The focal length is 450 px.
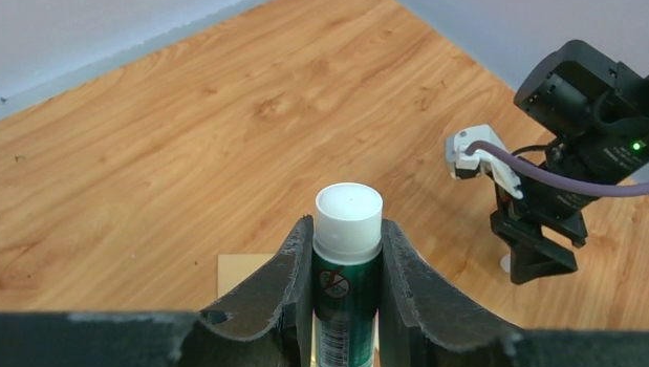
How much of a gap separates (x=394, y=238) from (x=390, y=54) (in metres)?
0.617

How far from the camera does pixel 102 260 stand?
0.423 meters

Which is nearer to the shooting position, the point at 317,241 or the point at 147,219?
the point at 317,241

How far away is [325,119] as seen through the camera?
0.586 metres

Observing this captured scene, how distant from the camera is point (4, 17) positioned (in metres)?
0.437

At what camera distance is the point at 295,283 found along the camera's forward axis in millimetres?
92

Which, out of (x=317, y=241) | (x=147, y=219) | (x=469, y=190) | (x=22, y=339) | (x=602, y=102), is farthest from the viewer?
(x=469, y=190)

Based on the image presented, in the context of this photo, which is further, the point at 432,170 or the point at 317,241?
the point at 432,170

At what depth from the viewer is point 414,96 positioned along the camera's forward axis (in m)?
0.652

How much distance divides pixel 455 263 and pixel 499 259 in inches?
2.49

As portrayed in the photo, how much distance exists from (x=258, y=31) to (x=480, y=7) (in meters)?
0.394

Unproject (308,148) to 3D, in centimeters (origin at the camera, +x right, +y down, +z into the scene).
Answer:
(-1.8, -4.3, 55.3)

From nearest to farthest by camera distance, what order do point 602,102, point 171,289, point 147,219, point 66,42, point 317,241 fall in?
point 317,241 → point 602,102 → point 171,289 → point 147,219 → point 66,42

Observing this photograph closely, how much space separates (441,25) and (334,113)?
37.3 cm

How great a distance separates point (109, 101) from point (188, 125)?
0.290ft

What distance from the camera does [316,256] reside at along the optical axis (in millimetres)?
123

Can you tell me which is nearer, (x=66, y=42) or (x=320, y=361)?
(x=320, y=361)

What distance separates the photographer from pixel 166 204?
46.8 centimetres

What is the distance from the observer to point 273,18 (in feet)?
2.192

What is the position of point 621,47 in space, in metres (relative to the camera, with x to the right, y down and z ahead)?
(0.454, -0.208, 0.655)

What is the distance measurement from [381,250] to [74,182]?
423 mm

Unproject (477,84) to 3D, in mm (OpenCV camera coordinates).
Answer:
(246, -159, 708)

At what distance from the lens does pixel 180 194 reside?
18.83 inches
